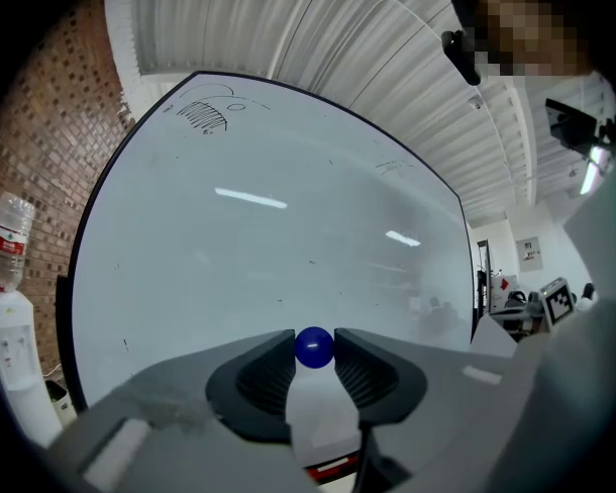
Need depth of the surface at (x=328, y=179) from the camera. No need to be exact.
28 centimetres
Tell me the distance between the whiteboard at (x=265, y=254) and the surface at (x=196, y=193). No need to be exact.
14 centimetres
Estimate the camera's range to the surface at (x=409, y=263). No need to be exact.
32 centimetres
